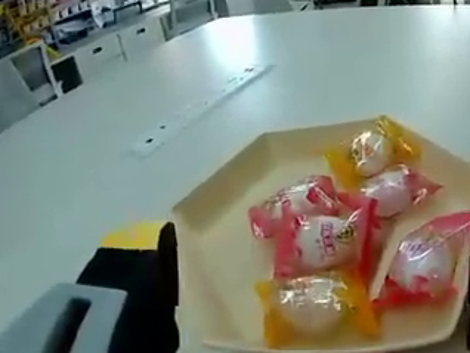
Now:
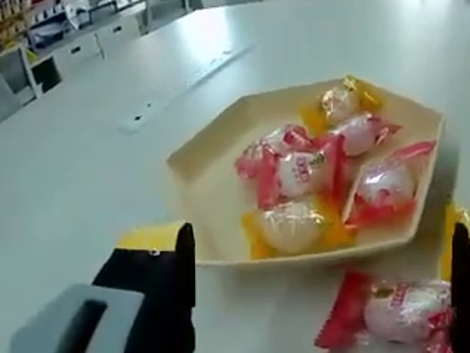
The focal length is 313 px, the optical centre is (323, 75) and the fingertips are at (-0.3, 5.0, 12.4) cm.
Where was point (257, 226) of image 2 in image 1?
[273, 300]
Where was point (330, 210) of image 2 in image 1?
[356, 288]
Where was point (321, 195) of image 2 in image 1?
[347, 270]
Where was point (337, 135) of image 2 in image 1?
[369, 196]
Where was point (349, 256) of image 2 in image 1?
[375, 351]
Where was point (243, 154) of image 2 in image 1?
[259, 206]
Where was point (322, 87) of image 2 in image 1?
[353, 130]
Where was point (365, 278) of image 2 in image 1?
out of view
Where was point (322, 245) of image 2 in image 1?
[346, 332]
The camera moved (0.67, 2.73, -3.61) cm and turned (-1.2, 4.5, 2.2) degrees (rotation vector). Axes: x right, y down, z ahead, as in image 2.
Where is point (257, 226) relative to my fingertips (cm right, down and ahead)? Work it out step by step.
Same point in image 1: (273, 300)
Lens distortion: too large to triangulate
Estimated depth ≈ 16.1 cm
Right of the camera ≈ -3.7 cm
Down from the camera ≈ 8.7 cm
From the fingertips = (right, down, depth) − fingertips = (-3.7, 8.7, 16.1) − (-0.3, 5.0, 12.4) = (-3.4, 3.7, 3.7) cm
Between the fingers? no
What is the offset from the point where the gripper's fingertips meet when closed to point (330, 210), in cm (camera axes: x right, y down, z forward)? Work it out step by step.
Same point in image 1: (356, 288)
Lens distortion: too large to triangulate
Estimated depth ≈ 16.9 cm
Right of the camera ≈ 0.4 cm
Down from the camera ≈ 7.8 cm
From the fingertips = (right, down, depth) − fingertips = (0.4, 7.8, 16.9) − (-0.3, 5.0, 12.4) = (0.7, 2.8, 4.5) cm
Between the fingers? no
